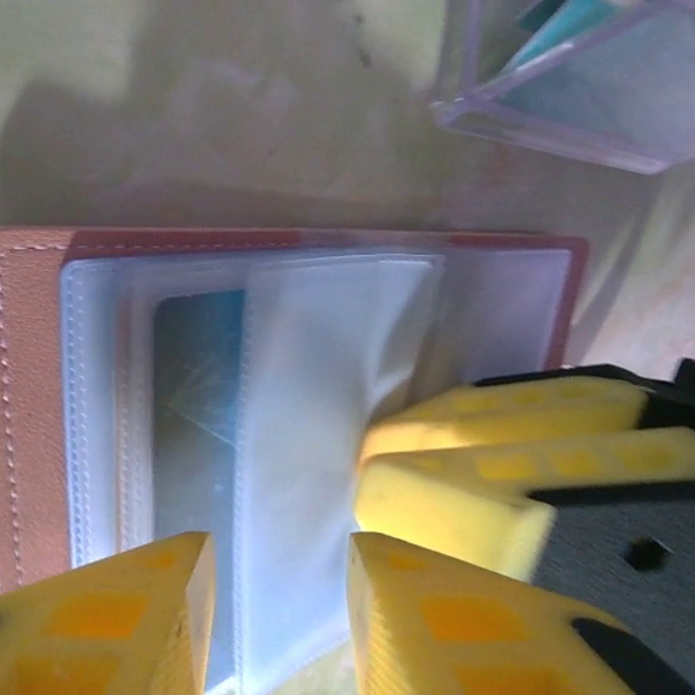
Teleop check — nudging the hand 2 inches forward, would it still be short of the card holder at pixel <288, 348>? No.
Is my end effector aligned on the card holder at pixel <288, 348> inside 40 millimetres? Yes.
